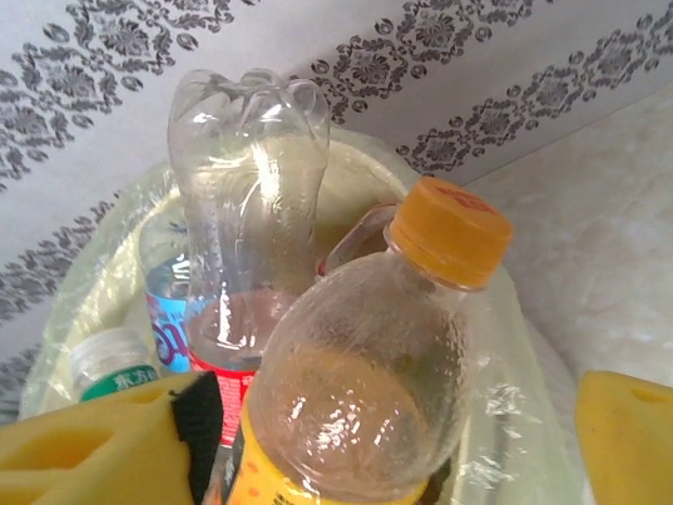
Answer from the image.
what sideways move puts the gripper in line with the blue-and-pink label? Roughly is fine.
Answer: It's 123 mm to the left.
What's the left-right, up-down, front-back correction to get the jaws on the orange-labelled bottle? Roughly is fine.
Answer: The move is 11 mm to the left, 31 mm down and 24 mm forward.
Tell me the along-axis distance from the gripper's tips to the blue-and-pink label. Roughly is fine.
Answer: About 146 mm along the axis.
